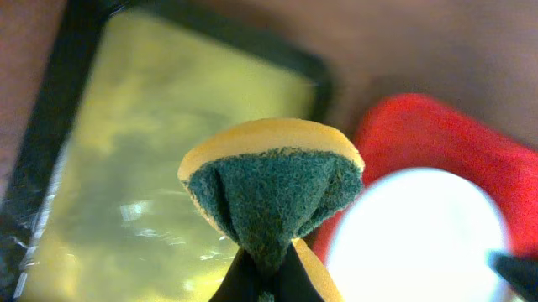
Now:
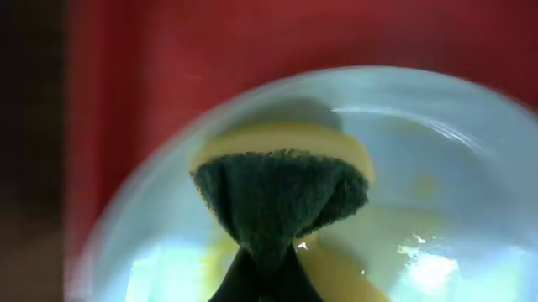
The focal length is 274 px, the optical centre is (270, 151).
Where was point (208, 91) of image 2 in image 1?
[385, 164]
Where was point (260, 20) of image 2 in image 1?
[409, 143]
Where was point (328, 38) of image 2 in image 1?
[429, 156]
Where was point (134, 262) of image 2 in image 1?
[340, 223]
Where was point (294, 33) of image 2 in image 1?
[419, 152]
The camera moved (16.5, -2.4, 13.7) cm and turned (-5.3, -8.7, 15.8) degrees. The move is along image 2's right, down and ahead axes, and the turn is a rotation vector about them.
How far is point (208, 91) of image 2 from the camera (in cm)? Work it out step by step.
In image 1: (385, 164)
Lens distortion: small
With the camera's turn undone = (385, 164) rotated by (5.3, 8.7, -15.8) degrees = (433, 98)
Parallax in x = 433 - 208 = 225 px
Pixels from centre = 433 - 270 = 163 px
Depth = (focal length × move right - pixels from centre × move ahead) / parallax = (274 × 16.5 - 163 × 13.7) / 225 = (4521 - 2233.1) / 225 = 2287.9 / 225 = 10.2 cm
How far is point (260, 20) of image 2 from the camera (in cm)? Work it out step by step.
In image 1: (409, 143)
Lens distortion: small
With the camera's turn undone = (409, 143) rotated by (5.3, 8.7, -15.8) degrees = (456, 68)
Parallax in x = 456 - 260 = 196 px
Pixels from centre = 456 - 270 = 186 px
Depth = (focal length × move right - pixels from centre × move ahead) / parallax = (274 × 16.5 - 186 × 13.7) / 196 = (4521 - 2548.2) / 196 = 1972.8 / 196 = 10.1 cm
